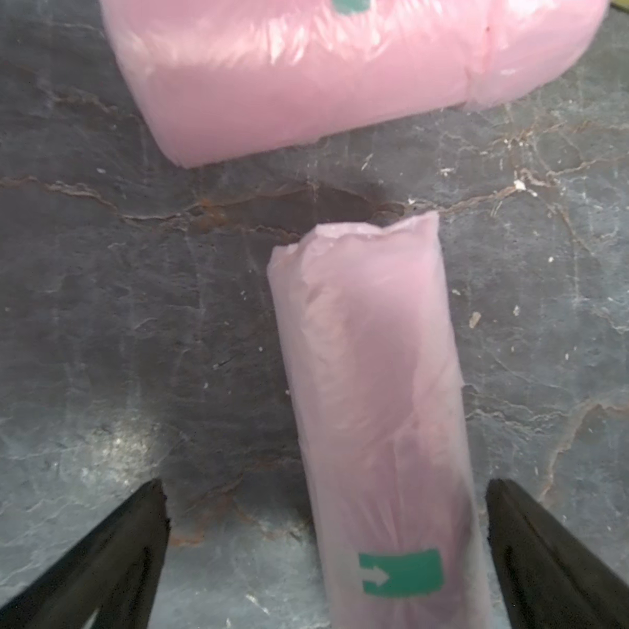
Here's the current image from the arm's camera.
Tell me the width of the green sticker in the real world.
~1.0 cm
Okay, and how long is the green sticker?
~2.0 cm
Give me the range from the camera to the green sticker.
~8.5 cm
